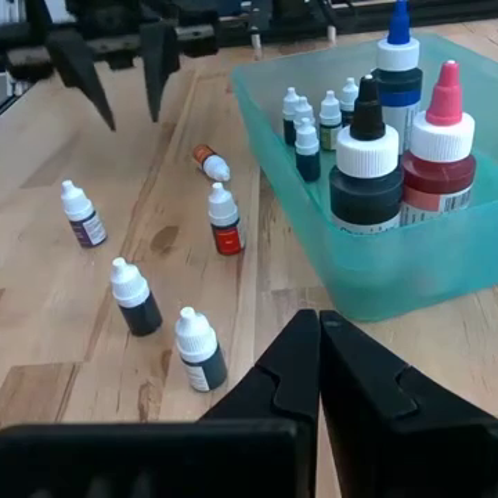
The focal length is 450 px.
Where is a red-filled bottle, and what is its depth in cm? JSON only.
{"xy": [439, 161], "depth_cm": 20.0}
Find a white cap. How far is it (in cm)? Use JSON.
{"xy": [195, 334], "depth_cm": 19.9}
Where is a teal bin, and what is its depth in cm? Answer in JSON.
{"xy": [392, 271], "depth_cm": 21.2}
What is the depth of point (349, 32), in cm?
64.5
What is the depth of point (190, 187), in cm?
36.5
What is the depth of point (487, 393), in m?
0.20
